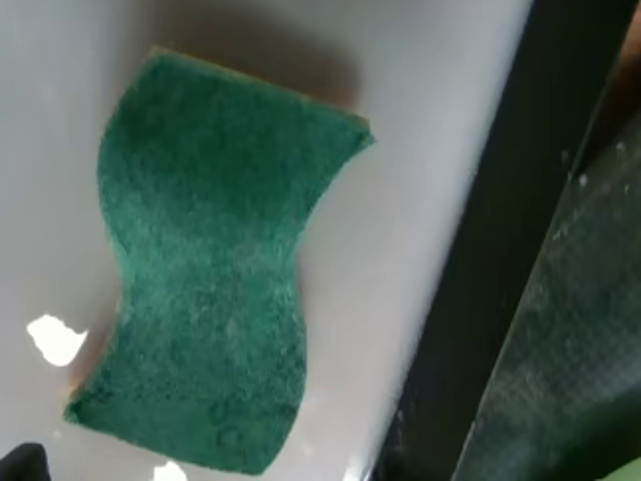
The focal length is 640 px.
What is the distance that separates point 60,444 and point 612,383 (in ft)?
0.65

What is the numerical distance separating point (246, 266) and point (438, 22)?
95 millimetres

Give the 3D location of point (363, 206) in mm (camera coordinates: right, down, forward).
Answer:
(13, -11, 213)

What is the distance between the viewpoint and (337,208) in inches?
8.31

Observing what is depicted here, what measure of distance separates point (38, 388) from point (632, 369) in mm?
210

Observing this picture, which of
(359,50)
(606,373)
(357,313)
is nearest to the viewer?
(359,50)

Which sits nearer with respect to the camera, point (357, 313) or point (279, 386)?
point (279, 386)

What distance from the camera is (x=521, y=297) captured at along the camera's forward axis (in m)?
0.19

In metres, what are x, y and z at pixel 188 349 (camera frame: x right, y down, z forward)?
(-0.038, 0.032, 0.182)

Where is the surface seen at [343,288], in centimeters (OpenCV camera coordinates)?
(0.6, 1.6, 21.8)

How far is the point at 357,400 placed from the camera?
22.9 cm

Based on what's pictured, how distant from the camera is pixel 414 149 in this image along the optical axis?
0.21m

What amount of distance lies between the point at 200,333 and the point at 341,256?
2.24 inches

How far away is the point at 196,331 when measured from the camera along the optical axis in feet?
0.60

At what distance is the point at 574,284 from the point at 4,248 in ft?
0.63

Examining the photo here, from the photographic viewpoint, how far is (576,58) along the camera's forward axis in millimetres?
189

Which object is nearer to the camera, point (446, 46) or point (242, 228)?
point (242, 228)

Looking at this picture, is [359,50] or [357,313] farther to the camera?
[357,313]

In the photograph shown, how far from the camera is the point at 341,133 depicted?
6.98 inches

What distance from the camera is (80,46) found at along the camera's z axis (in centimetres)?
18.2

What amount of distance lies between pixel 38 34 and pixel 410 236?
132 mm

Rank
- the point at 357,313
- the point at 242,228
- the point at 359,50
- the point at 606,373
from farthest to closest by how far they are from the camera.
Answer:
1. the point at 606,373
2. the point at 357,313
3. the point at 359,50
4. the point at 242,228

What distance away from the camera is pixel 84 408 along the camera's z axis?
0.18 metres
